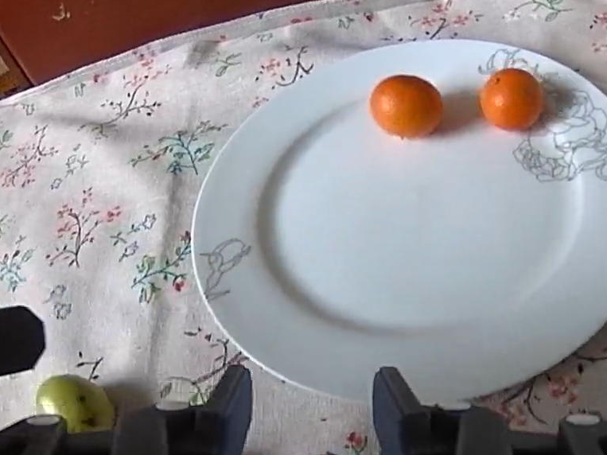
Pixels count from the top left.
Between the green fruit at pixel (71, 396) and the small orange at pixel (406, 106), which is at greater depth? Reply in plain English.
I think the small orange.
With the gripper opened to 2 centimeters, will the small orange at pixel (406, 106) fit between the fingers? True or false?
false
